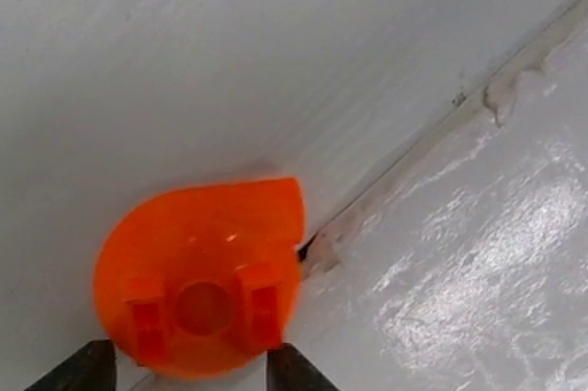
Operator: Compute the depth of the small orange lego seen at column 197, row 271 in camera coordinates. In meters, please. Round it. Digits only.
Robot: 0.13
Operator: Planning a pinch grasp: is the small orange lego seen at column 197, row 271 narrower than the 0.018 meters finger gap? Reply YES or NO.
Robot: NO.
